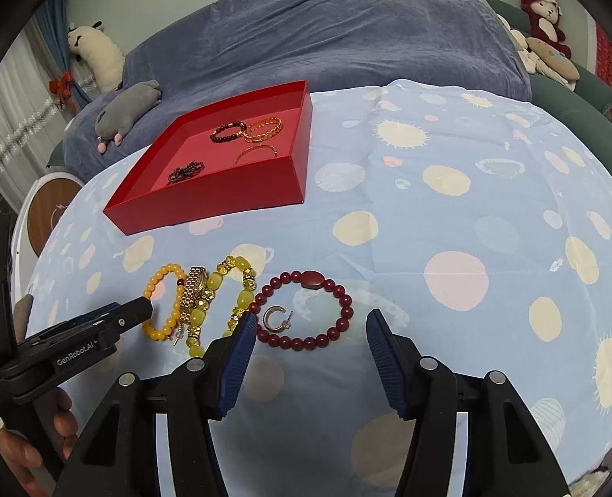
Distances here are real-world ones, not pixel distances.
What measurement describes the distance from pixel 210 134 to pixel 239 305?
1.093ft

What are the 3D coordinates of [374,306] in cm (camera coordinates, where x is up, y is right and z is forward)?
(-3.6, 4.2, 14.5)

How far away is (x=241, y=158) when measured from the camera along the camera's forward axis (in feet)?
0.95

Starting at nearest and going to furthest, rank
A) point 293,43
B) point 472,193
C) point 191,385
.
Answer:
1. point 191,385
2. point 472,193
3. point 293,43

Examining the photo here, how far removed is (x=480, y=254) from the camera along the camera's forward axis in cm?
14.7

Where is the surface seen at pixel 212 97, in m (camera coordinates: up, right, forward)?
(0.575, -0.356, 0.761)

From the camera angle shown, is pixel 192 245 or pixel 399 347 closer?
pixel 399 347

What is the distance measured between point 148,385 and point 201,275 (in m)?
0.12

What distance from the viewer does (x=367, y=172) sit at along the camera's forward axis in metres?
0.22

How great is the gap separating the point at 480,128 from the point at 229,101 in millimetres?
385

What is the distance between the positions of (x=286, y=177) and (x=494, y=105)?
1.361 ft

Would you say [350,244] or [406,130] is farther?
[406,130]

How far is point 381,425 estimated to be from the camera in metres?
0.10

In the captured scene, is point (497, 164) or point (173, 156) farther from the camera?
point (173, 156)

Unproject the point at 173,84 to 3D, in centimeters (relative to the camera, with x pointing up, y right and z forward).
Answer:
(93.2, -75.2, 101.8)

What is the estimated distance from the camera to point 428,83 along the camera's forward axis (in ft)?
2.13

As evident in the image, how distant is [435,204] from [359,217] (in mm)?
66

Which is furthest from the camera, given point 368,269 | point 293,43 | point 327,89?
point 293,43

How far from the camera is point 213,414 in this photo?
0.201 ft

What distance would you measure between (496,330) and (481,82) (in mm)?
1004

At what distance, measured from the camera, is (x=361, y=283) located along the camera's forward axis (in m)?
0.16

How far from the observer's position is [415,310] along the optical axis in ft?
0.45

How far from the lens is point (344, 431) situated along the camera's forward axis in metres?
0.10
